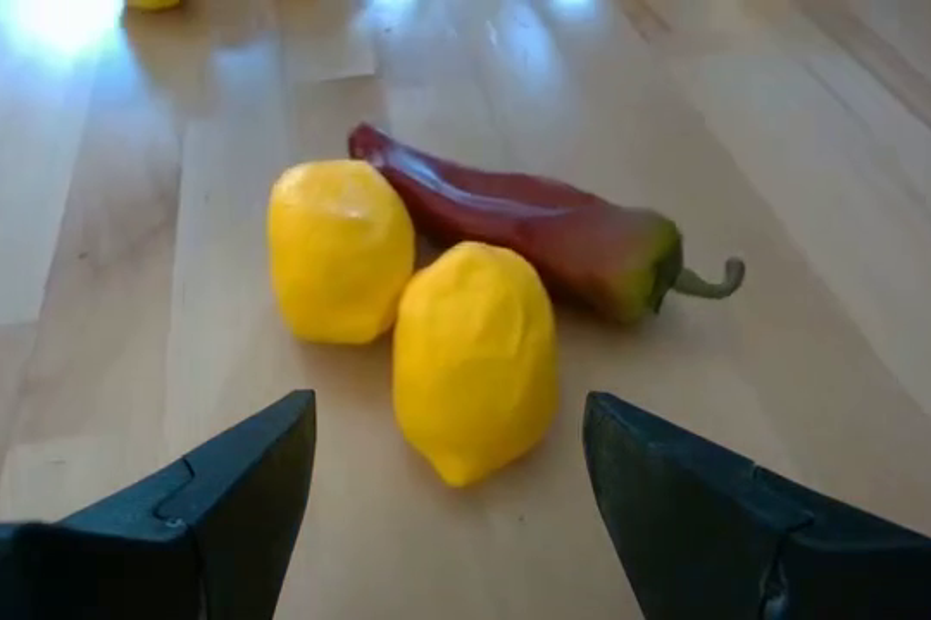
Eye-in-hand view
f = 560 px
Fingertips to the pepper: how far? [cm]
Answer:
Roughly 8.6 centimeters.
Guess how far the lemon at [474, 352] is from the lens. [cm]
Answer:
Roughly 14.0 centimeters.
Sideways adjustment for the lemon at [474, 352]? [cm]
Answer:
0.7 centimeters to the right.
